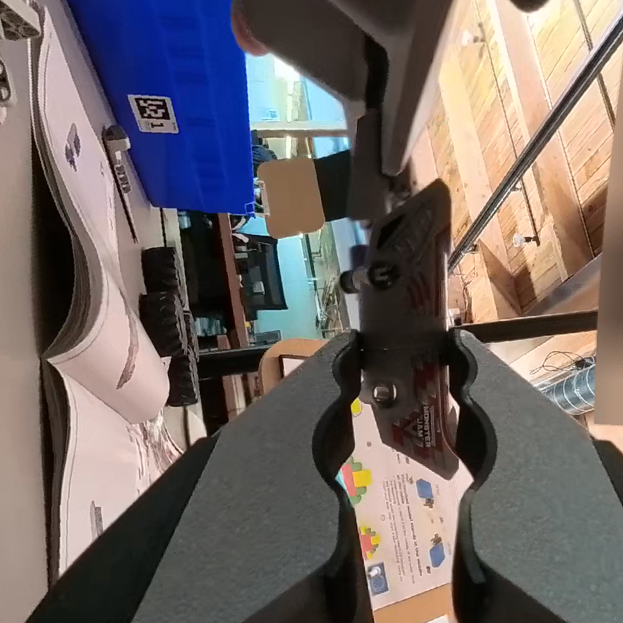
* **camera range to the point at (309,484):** 8.1 centimetres
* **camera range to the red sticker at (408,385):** 13.7 centimetres
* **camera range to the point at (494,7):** 458.1 centimetres
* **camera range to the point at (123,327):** 26.0 centimetres
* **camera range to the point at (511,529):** 6.8 centimetres
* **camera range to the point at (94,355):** 24.0 centimetres
